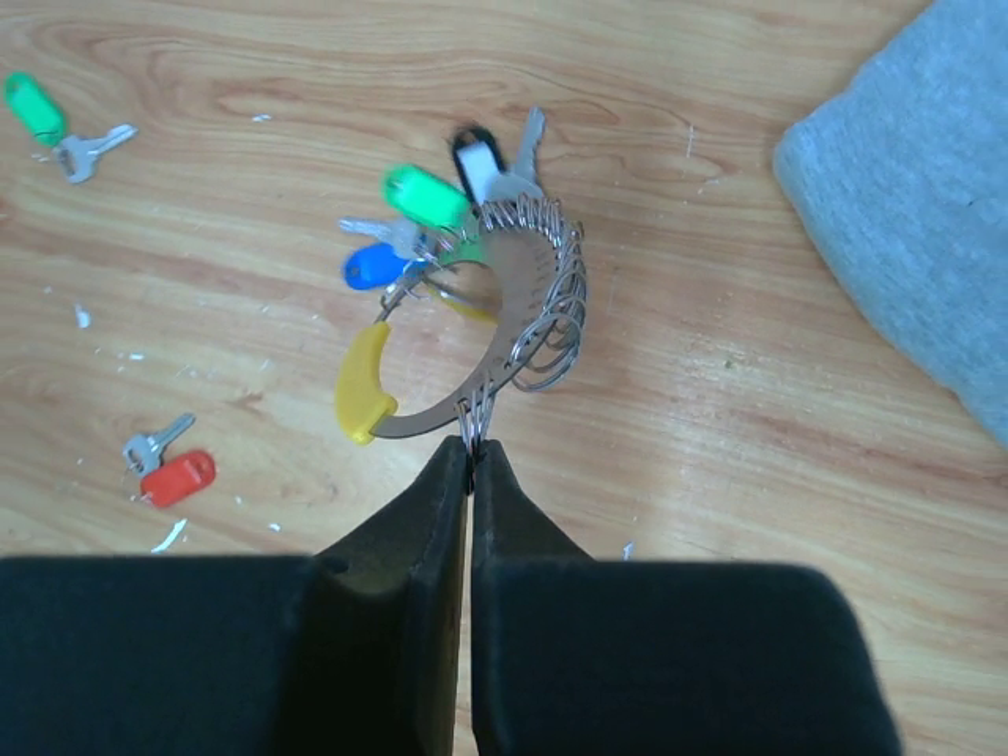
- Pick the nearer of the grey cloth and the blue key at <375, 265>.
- The grey cloth is closest.
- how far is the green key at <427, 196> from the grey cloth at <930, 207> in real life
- Close to 8.2 inches.
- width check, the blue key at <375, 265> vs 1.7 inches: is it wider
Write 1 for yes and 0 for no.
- 0
